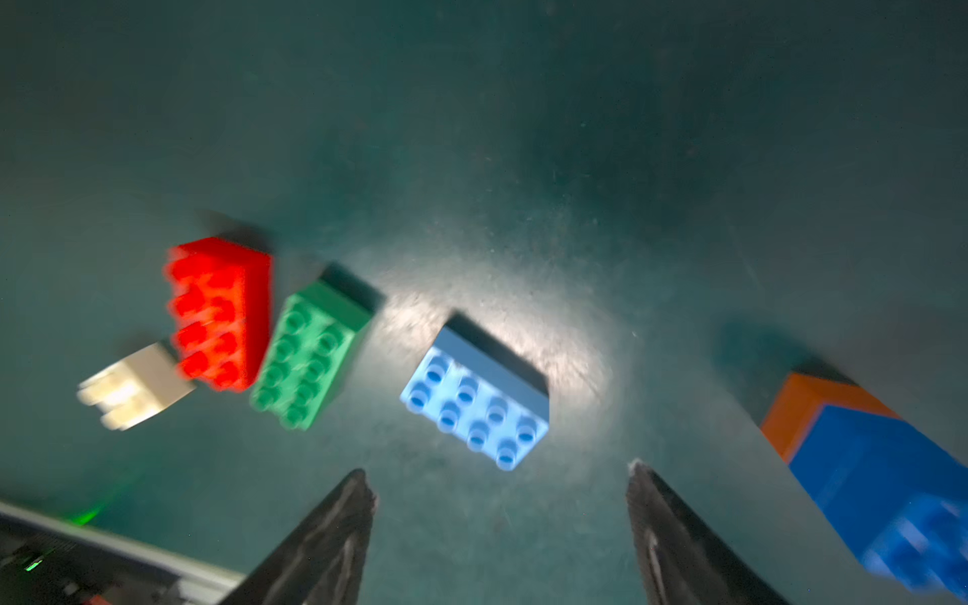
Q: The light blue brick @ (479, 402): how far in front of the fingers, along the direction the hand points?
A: 0.055 m
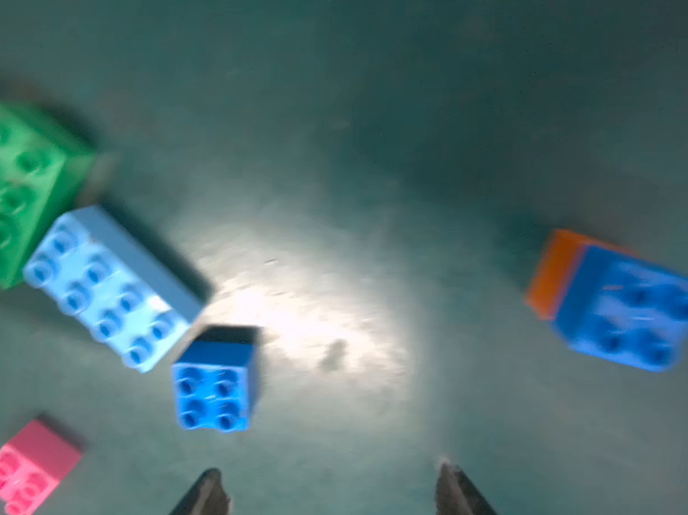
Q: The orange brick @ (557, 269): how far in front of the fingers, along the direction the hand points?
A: 0.075 m
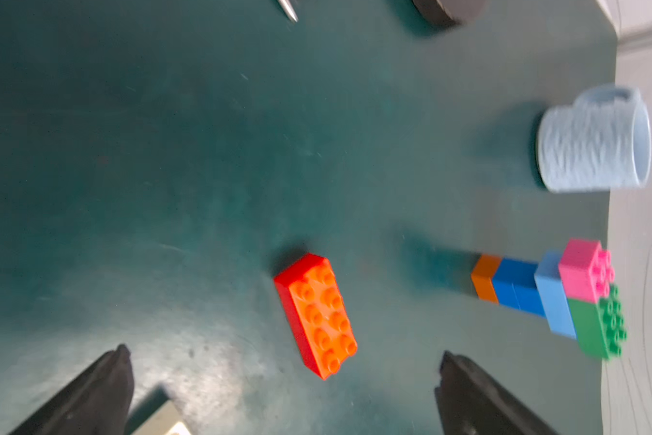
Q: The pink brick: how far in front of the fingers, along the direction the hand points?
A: 0.129 m
